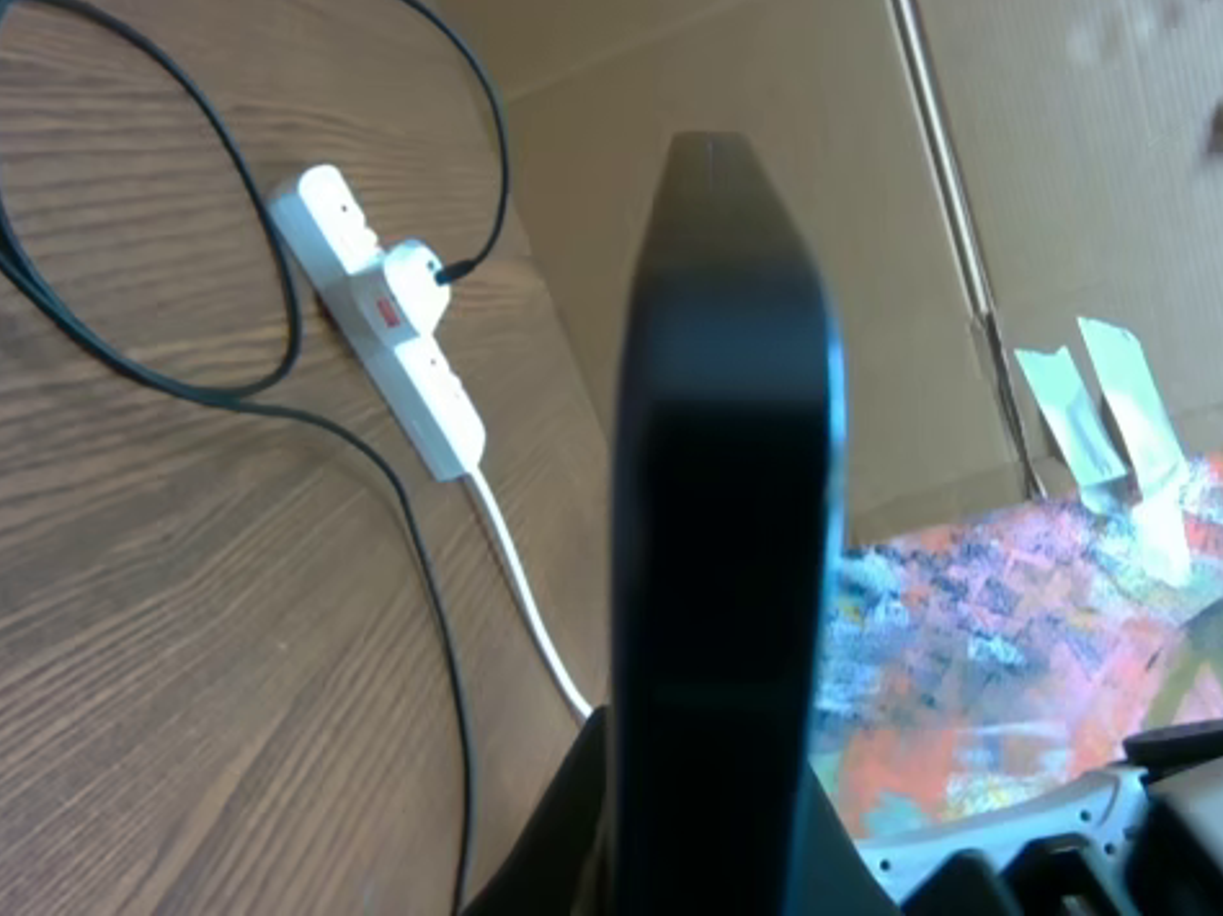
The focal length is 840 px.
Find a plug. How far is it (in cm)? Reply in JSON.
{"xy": [385, 300], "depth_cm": 47.2}
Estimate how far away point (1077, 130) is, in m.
0.837
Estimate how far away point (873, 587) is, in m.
1.009
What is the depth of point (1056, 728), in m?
1.030
